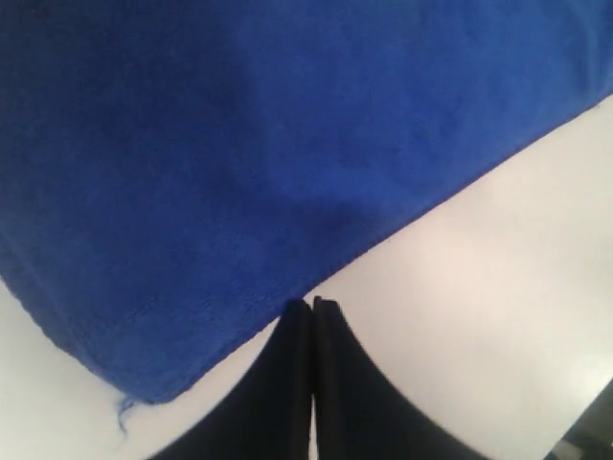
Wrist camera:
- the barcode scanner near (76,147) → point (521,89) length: No barcode scanner in view.
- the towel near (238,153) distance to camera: 0.17 m.
